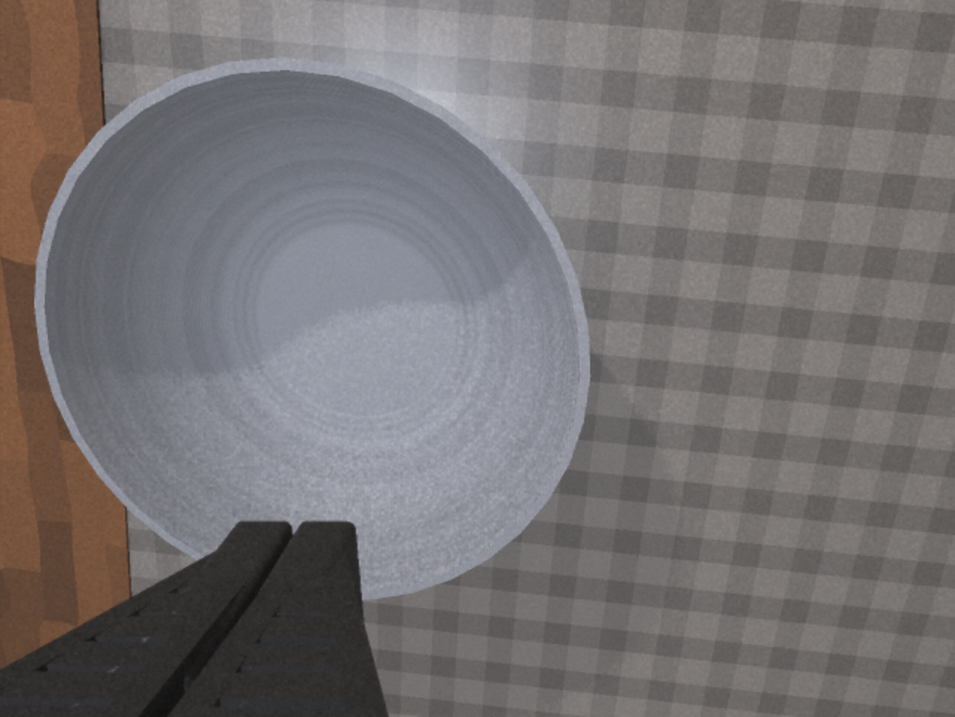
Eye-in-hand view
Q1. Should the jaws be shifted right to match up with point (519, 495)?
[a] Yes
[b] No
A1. [a] Yes

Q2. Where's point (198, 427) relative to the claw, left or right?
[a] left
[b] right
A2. [a] left

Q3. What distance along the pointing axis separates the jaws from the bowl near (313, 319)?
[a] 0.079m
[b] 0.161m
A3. [b] 0.161m

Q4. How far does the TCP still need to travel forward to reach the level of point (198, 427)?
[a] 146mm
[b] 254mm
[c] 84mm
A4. [a] 146mm

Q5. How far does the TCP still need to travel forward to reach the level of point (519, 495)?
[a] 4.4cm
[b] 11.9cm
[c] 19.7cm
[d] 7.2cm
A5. [b] 11.9cm

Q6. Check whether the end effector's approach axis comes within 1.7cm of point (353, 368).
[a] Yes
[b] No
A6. [b] No

